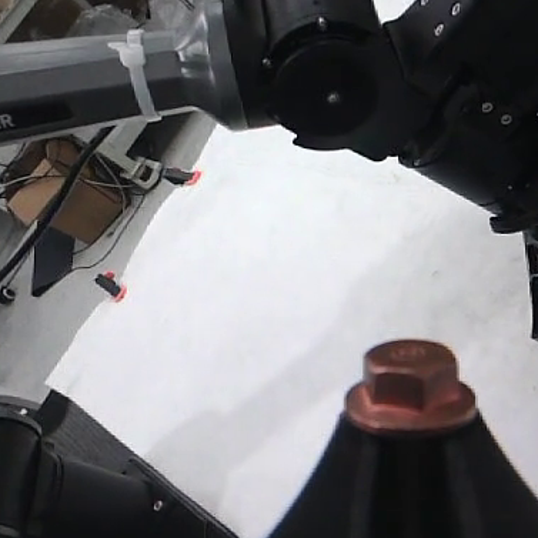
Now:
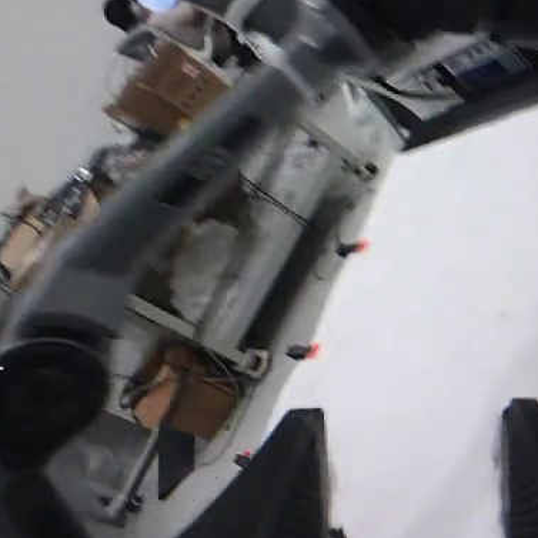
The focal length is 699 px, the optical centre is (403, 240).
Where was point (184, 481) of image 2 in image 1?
[61, 281]
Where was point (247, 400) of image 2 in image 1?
[133, 210]
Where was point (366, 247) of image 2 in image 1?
hidden
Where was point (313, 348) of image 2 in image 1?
[194, 175]
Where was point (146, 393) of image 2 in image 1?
[23, 186]
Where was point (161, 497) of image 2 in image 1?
[35, 293]
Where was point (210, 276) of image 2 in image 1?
hidden
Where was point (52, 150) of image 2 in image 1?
out of view
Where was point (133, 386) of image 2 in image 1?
[10, 176]
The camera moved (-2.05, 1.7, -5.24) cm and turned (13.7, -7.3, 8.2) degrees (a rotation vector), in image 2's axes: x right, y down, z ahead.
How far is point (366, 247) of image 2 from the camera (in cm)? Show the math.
Match in image 1: hidden, so can't triangulate
Depth ≈ 95.0 cm
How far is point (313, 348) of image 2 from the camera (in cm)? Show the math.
Match in image 1: (194, 175)
Lens distortion: small
With the camera's turn undone = (194, 175) rotated by (-13.7, 7.3, -8.2) degrees = (291, 366)
Shift in x = 291 - 313 = -22 px
Pixels from centre = 291 - 403 = -112 px
Depth = (focal length · move right - pixels from centre · move ahead) / shift = (699 · (-2.05) - (-112) · (-5.24)) / (-22) = (-1432.95 - 586.88) / (-22) = -2019.83 / (-22) = 91.8 cm
